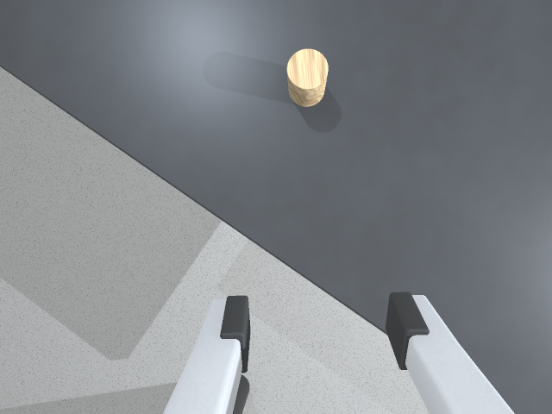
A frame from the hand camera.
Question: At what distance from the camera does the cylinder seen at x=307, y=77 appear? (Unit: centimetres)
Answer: About 32.3 cm

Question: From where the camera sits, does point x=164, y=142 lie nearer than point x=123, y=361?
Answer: Yes

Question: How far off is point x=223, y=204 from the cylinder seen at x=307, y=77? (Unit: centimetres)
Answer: About 13.9 cm

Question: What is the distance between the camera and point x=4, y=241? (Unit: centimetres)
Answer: About 136.5 cm

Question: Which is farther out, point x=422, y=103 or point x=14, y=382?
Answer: Point x=14, y=382

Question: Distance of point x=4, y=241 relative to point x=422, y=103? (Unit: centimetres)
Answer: About 149.9 cm

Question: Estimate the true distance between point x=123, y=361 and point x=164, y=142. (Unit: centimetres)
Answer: About 117.9 cm

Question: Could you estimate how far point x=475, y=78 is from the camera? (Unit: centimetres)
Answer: About 36.1 cm

